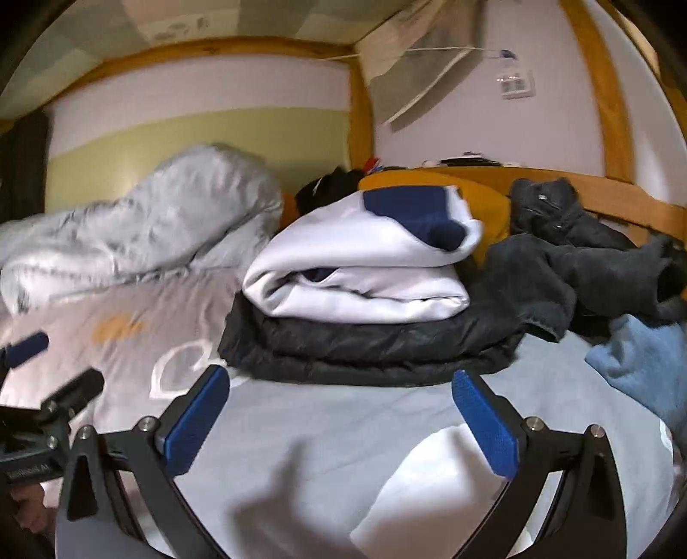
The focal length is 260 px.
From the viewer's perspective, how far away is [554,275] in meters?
0.228

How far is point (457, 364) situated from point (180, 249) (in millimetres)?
599

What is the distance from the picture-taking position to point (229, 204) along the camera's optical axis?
0.564 metres

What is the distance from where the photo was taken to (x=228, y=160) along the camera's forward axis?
55.5 centimetres

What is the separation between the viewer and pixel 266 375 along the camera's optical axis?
217 mm

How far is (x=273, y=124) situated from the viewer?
35.11 inches

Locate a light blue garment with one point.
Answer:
(644, 366)

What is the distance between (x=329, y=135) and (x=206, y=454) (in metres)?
1.169

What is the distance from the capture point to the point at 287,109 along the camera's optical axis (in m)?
0.889

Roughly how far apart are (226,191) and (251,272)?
450mm

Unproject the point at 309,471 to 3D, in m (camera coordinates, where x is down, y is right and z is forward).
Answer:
(0.115, -0.021, 0.135)

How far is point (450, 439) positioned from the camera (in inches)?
5.61

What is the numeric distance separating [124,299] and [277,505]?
555 mm

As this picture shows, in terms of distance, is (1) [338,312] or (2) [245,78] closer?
(1) [338,312]

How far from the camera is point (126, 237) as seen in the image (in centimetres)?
50.1

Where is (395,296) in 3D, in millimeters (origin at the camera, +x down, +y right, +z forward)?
(6, 44, 213)

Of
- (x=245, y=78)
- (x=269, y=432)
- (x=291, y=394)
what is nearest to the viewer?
(x=269, y=432)

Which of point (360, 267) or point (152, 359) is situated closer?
point (360, 267)
